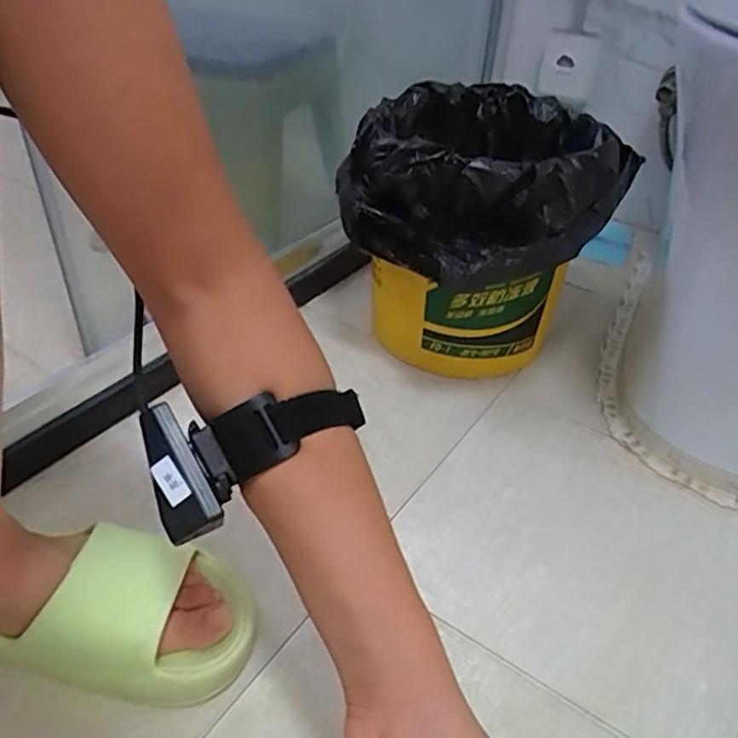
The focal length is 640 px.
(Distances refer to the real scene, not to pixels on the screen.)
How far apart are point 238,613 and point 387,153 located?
429mm

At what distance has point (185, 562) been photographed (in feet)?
1.57

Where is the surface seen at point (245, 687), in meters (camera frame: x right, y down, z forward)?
(-0.090, 0.231, 0.462)

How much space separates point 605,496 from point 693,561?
0.09 m

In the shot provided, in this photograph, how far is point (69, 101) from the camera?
9.56 inches

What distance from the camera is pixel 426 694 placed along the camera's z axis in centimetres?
28.3

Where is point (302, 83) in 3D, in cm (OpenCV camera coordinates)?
(-12.3, -52.4, 116.9)

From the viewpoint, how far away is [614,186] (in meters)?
0.63

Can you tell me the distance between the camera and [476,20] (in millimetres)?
1022

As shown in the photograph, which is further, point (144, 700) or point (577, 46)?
point (577, 46)

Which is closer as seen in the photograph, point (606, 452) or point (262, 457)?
point (262, 457)

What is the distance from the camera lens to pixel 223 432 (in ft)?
1.08

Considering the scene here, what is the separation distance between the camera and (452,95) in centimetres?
77.7

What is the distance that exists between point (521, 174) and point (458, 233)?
0.08m

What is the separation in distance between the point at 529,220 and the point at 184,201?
373mm

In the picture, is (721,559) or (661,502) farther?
(661,502)

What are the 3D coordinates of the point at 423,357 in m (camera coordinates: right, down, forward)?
(0.064, -0.013, 0.746)

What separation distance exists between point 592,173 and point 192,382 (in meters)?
0.45

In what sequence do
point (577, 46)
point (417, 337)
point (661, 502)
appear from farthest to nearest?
point (577, 46)
point (417, 337)
point (661, 502)

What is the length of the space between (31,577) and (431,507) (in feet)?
1.06

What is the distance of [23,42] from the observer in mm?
224

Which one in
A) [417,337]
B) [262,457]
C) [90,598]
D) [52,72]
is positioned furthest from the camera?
[417,337]

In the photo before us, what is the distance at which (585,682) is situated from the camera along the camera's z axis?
1.543ft
